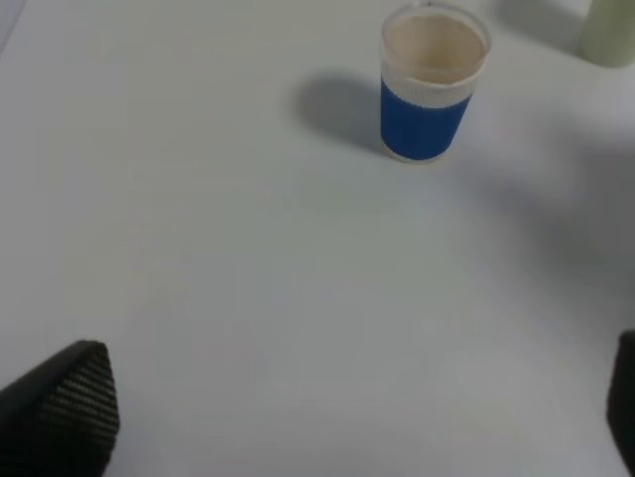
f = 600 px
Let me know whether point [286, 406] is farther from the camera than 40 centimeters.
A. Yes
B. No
B.
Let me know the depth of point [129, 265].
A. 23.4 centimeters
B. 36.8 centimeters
B.
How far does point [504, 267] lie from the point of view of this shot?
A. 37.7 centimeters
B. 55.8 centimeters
A.
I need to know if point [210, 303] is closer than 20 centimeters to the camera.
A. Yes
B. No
B.
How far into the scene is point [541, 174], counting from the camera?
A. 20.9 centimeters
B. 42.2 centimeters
B.
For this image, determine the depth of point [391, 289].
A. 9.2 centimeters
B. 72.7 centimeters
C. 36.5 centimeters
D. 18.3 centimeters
C.
